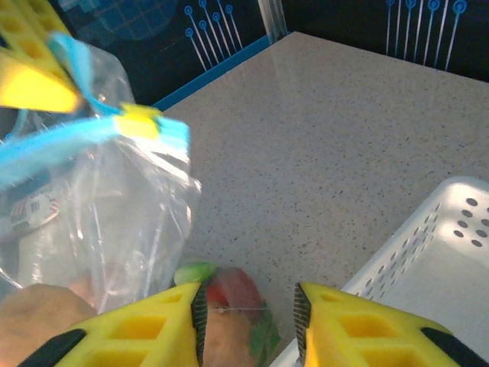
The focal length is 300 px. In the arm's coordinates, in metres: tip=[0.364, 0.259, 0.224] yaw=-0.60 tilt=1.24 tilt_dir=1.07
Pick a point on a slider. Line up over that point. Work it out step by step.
Slider: at (141, 119)
Spot straight below the gripper: below the image
Error right in the image ≈ -0.035 m
Error up in the image ≈ 0.063 m
Image right, in the arm's axes = (cos(yaw), sin(yaw)) = (cos(-0.60), sin(-0.60)) = (0.825, -0.565)
Image up, in the arm's axes = (-sin(yaw), cos(yaw)) = (0.565, 0.825)
Move = error right × image right + error up × image up = -0.035 × (0.825, -0.565) + 0.063 × (0.565, 0.825) = (0.007, 0.072) m
Target = tip + move = (0.364, 0.259) + (0.007, 0.072) = (0.371, 0.331) m
Distance to move = √(0.007² + 0.072²) = 0.072 m
Already lined up (within 0.02 m)? 0.072 ≥ 0.02, so no
